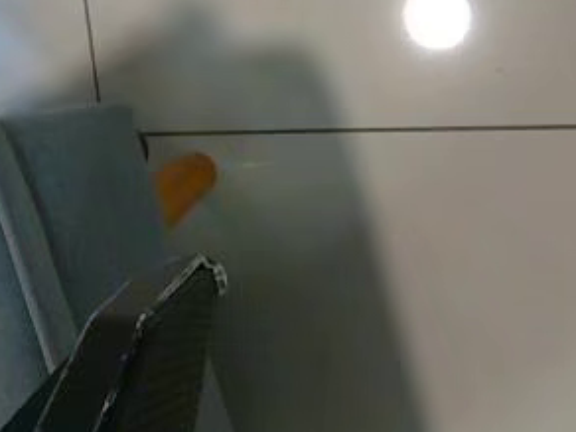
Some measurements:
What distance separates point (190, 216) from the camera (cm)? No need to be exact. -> 82
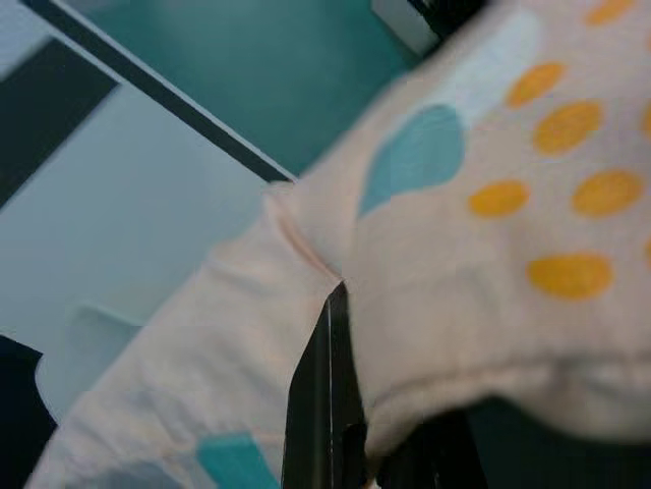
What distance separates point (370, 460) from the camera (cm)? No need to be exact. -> 7
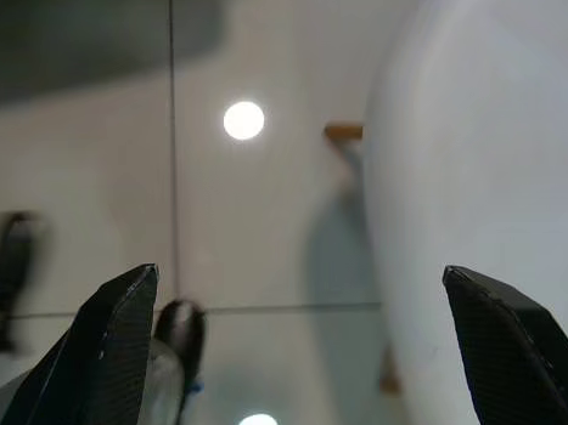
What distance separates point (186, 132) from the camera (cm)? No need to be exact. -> 68
